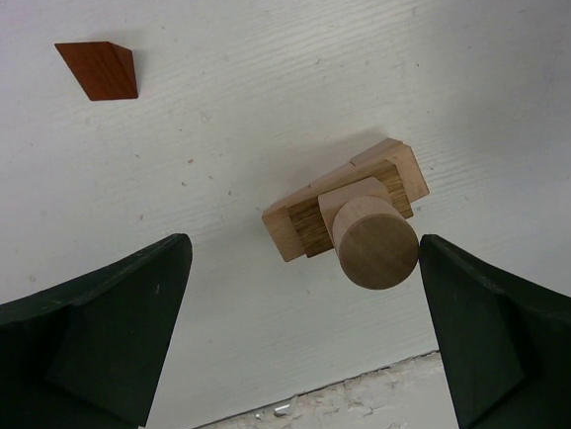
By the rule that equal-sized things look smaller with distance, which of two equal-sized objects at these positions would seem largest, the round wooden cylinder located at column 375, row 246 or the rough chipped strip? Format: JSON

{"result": "the round wooden cylinder"}

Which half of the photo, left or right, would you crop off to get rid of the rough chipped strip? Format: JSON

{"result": "right"}

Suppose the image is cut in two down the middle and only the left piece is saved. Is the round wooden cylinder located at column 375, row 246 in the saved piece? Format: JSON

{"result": "no"}

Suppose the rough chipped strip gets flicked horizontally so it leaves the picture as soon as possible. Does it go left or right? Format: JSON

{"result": "right"}

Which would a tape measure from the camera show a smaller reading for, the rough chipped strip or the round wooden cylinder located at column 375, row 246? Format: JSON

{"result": "the round wooden cylinder"}

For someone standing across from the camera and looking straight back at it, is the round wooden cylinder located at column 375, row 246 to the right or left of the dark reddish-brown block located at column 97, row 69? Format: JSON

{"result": "left"}

